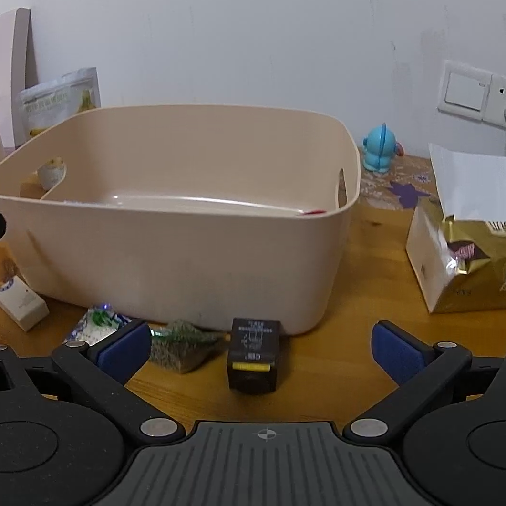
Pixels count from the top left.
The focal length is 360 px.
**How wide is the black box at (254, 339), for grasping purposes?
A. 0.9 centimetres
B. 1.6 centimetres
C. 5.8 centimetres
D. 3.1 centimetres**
D

